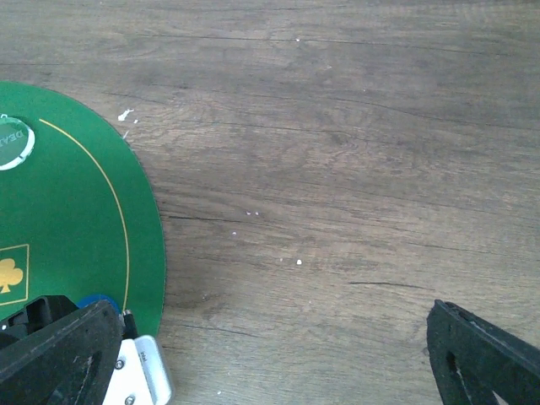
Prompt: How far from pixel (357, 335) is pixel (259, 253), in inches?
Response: My estimate is 4.7in.

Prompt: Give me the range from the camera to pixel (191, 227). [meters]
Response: It's about 0.335m away.

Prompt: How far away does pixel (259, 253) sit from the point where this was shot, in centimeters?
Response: I'd estimate 32.5cm.

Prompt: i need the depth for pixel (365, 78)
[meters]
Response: Around 0.384m.

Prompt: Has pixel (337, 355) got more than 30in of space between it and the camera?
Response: No

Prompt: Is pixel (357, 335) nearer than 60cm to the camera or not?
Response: Yes

